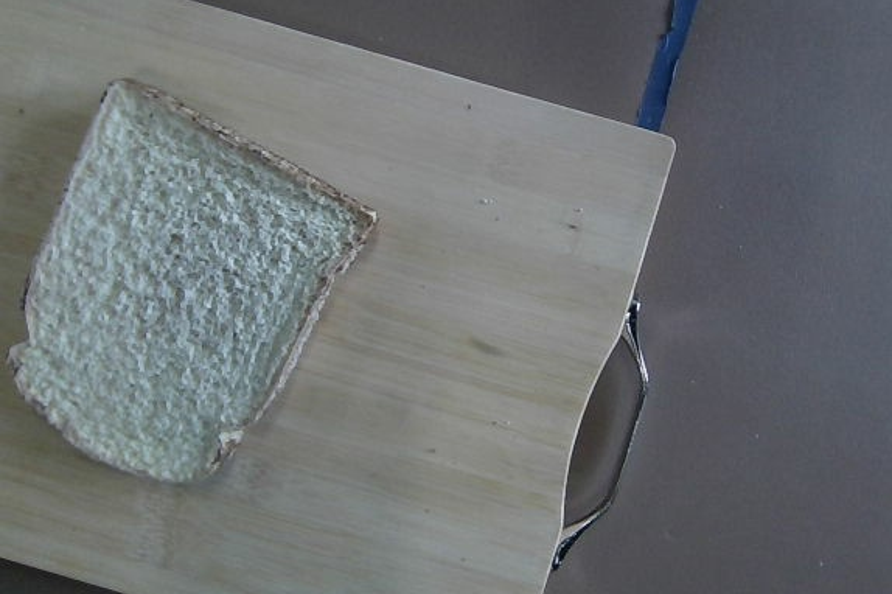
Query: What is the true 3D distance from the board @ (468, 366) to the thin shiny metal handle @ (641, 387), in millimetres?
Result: Somewhere around 73 mm.
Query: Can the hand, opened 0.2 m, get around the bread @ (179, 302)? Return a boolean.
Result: True
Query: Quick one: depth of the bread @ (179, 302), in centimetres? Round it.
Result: 28 cm or so.
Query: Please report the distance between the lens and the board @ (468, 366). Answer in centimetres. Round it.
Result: Its depth is about 29 cm.
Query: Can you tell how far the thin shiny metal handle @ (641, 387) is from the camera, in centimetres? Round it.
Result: That's 30 cm.
